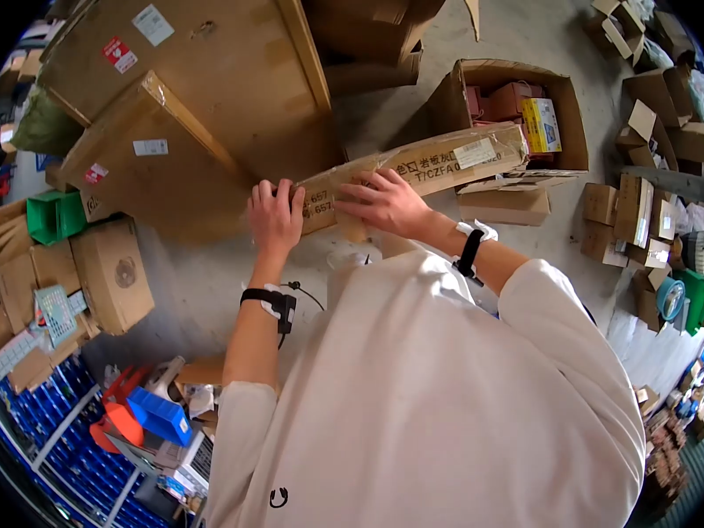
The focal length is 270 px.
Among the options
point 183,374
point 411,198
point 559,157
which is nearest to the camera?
point 411,198

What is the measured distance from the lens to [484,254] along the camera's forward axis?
365 millimetres

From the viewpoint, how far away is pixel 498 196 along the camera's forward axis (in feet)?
3.369

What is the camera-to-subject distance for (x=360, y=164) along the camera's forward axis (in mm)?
449

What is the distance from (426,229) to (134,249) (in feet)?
5.725

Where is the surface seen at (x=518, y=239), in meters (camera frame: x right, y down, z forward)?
(0.920, -0.141, 1.286)

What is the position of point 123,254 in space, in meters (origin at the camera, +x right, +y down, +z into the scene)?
(-1.415, -0.072, 1.226)

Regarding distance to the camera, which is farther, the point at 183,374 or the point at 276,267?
the point at 183,374

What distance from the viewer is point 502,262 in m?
0.357

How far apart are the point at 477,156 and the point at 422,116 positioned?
903mm

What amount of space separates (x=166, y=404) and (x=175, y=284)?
759mm

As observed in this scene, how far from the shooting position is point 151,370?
1499 millimetres

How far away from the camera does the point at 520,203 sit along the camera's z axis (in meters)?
0.997

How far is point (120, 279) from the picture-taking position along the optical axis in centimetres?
119.2

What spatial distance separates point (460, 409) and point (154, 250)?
1.749 m

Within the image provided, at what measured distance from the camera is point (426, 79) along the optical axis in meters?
1.027

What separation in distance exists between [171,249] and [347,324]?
4.828ft

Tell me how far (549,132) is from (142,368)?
278.5 cm

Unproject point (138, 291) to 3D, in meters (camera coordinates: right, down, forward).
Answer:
(-1.354, 0.159, 1.317)

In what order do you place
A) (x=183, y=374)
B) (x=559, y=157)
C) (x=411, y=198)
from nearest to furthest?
(x=411, y=198), (x=559, y=157), (x=183, y=374)

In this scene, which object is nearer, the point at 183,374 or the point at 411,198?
the point at 411,198

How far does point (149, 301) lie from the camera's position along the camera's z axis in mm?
1410
